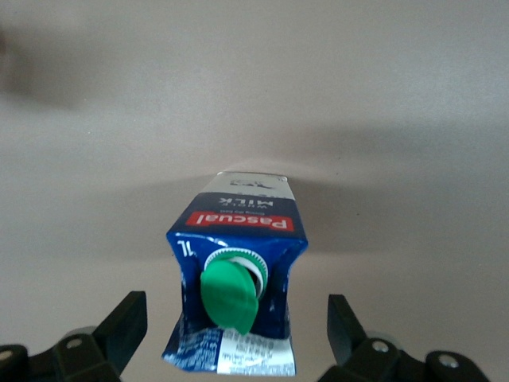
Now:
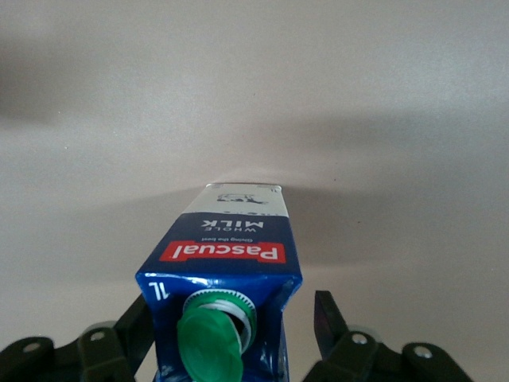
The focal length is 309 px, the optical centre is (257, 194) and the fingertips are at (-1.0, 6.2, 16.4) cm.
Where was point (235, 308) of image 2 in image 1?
[251, 264]
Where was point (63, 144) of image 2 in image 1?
[87, 129]
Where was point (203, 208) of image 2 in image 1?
[219, 189]
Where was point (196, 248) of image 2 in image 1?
[216, 217]
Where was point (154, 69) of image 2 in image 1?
[175, 63]
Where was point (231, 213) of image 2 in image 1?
[244, 194]
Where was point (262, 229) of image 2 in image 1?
[272, 207]
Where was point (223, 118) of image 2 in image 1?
[236, 111]
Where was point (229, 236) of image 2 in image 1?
[244, 210]
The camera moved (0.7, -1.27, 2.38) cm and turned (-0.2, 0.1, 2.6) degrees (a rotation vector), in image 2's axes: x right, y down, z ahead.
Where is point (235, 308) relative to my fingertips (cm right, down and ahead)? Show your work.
Same point in image 1: (251, 264)
Lens distortion: small
Corrected for the turn = (251, 264) rotated by (0.2, -0.1, -2.6) degrees = (254, 263)
Shift in y = 263 - 308 = -45 px
Pixels from centre = 263 - 194 = 69 px
Depth = (focal length · move down - pixels from centre · move ahead) / shift = (309 · (-1.27) - 69 · 2.38) / (-45) = (-392.43 - 164.22) / (-45) = -556.65 / (-45) = 12.4 cm
Right of the camera = (x - centre x) · depth / focal length = (235 - 257) · 12.4 / 309 = -0.9 cm
Down from the camera = (y - centre y) · depth / focal length = (308 - 194) · 12.4 / 309 = 4.6 cm
Offset = (right, down, depth) - fingertips = (-0.9, 4.6, 12.4) - (-1.0, 6.2, 16.4) = (0.1, -1.6, -4.0) cm
Is that point where the fingertips would close? no
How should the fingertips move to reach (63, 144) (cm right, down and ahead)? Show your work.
Same point in image 1: (87, 129)
Lens distortion: small, but the shift is too small to rely on once the turn is undone
Estimated depth ≈ 30.4 cm
Right of the camera ≈ -19.3 cm
Down from the camera ≈ -5.0 cm
Offset = (right, down, depth) - fingertips = (-19.3, -5.0, 30.4) - (-1.0, 6.2, 16.4) = (-18.3, -11.2, 14.0) cm
Is that point where the fingertips would close? no
